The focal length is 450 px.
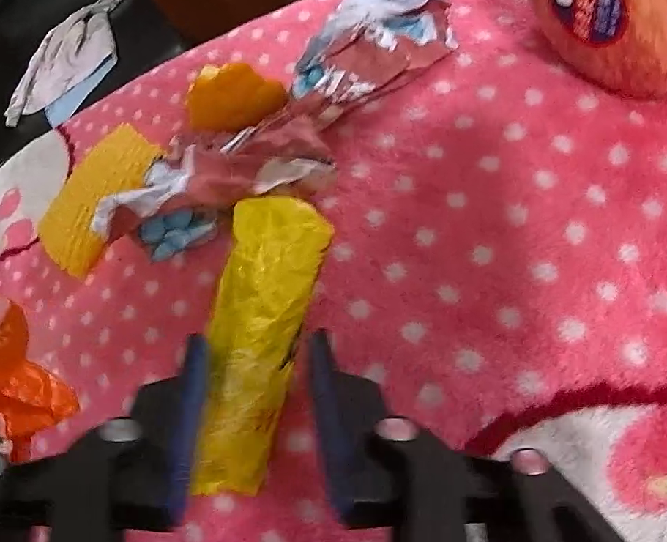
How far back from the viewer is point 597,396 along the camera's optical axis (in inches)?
3.99

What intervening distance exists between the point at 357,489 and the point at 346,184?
0.11 m

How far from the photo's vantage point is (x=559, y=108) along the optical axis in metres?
0.14

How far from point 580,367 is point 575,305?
17 millimetres

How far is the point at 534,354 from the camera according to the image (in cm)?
11.3

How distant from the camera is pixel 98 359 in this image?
0.17 metres

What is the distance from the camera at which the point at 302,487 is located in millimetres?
120

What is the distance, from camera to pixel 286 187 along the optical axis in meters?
0.15

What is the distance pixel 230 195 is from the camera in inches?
5.69

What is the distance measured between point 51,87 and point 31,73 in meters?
0.12

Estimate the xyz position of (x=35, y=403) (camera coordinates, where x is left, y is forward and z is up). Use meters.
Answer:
(0.082, 0.104, -0.040)

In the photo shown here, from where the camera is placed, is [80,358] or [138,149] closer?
[80,358]

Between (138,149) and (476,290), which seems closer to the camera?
(476,290)

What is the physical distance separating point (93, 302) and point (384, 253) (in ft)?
0.44

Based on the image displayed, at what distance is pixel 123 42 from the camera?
687 millimetres

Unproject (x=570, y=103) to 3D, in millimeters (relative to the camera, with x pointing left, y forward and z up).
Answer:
(-86, 135, 55)

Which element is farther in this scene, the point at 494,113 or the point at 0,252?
the point at 0,252

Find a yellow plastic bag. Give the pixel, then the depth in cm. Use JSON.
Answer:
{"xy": [263, 326], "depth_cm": 12.1}
